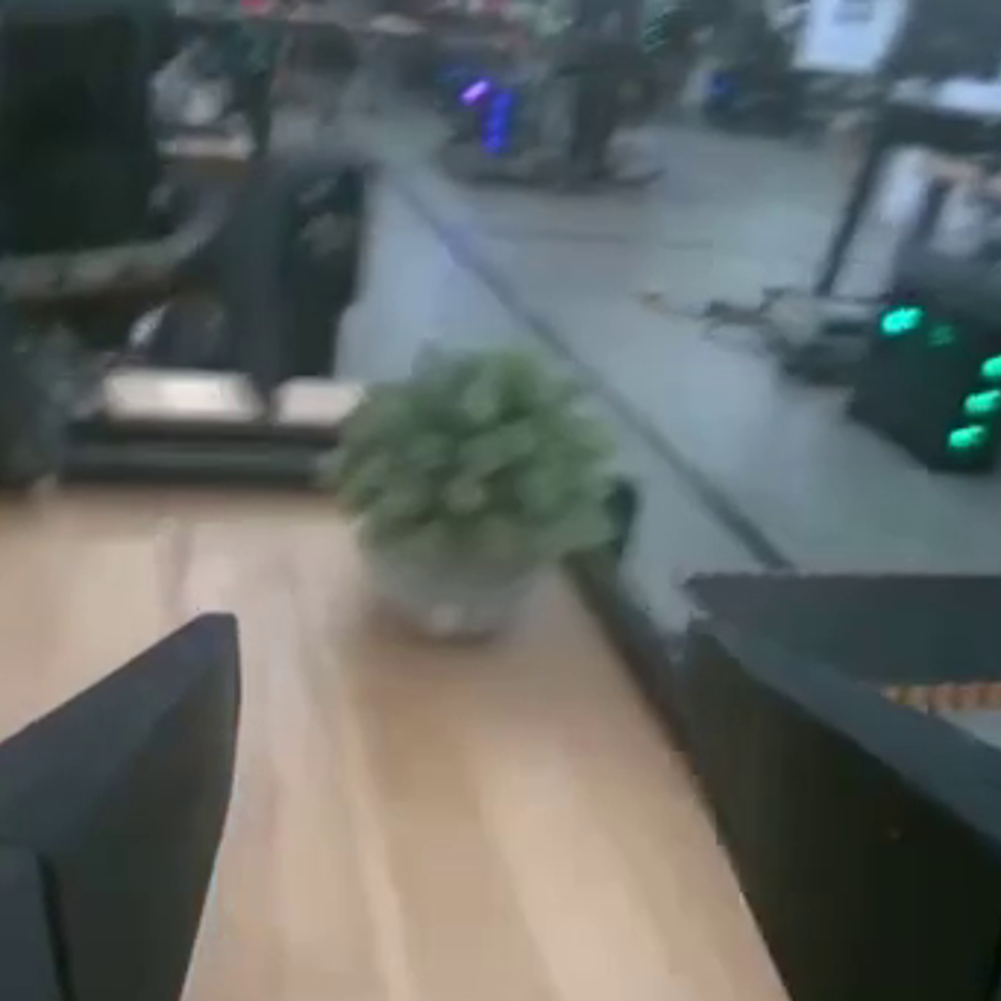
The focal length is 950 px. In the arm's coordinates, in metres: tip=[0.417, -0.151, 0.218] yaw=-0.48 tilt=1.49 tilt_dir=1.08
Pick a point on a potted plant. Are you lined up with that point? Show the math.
Potted plant: at (471, 450)
Spot straight below the gripper: below the image
Gap right in the image ≈ 0.053 m
Gap up in the image ≈ 0.323 m
Image right, in the arm's axes = (cos(yaw), sin(yaw)) = (cos(-0.48), sin(-0.48)) = (0.887, -0.462)
Image up, in the arm's axes = (-sin(yaw), cos(yaw)) = (0.462, 0.887)
Move = gap right × image right + gap up × image up = 0.053 × (0.887, -0.462) + 0.323 × (0.462, 0.887) = (0.196, 0.262) m
Target = tip + move = (0.417, -0.151) + (0.196, 0.262) = (0.613, 0.111) m
Distance to move = √(0.196² + 0.262²) = 0.327 m
Lined up (within 0.02 m)? 0.327 ≥ 0.02, so no
